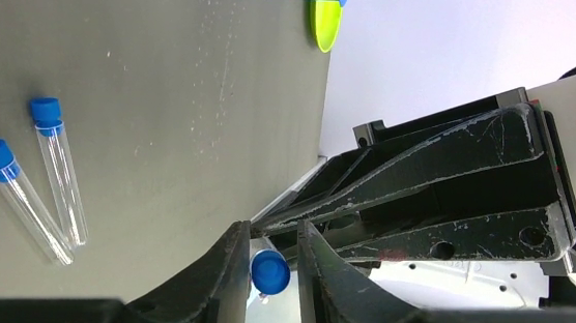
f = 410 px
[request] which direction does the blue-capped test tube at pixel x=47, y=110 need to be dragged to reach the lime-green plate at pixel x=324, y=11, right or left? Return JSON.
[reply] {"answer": "right"}
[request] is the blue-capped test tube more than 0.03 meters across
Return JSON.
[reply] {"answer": false}
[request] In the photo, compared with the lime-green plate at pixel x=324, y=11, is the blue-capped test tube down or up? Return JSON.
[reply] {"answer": "down"}
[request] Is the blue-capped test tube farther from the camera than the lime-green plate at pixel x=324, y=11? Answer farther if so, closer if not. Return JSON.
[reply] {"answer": "closer"}
